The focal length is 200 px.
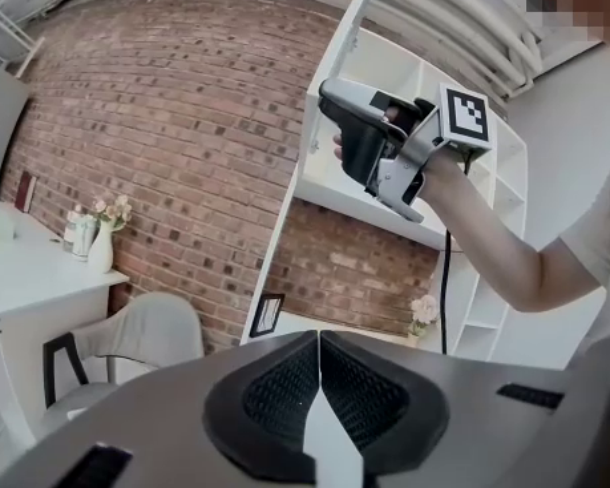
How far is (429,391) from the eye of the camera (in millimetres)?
50

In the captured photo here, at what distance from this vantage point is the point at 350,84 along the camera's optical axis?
169 millimetres

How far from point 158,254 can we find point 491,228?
99.0cm

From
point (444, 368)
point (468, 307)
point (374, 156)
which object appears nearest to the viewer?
point (444, 368)

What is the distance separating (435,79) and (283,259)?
96.6 centimetres

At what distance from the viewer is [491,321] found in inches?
25.65

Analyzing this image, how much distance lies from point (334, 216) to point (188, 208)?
23.44 inches

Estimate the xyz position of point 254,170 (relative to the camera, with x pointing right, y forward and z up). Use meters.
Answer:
(-0.206, 0.769, 0.292)

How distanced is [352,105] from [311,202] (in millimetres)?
625

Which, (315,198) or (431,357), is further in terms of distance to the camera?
(315,198)

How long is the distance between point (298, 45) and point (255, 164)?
70.3 centimetres

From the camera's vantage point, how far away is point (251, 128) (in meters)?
0.759

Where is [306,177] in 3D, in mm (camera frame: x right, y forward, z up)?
(2, 477, 164)

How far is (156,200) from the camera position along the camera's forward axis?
727 mm

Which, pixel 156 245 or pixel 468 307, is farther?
pixel 156 245

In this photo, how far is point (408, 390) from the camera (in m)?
0.053

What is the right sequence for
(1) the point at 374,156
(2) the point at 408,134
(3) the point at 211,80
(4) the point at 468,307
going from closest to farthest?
(2) the point at 408,134 < (1) the point at 374,156 < (4) the point at 468,307 < (3) the point at 211,80

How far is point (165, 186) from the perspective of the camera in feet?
2.392

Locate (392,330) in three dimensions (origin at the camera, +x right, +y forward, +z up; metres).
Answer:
(0.413, 0.874, -0.421)

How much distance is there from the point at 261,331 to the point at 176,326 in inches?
11.90

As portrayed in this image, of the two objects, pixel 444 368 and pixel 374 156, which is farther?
pixel 374 156

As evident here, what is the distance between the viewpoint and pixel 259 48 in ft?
2.422

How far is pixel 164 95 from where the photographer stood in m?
0.701
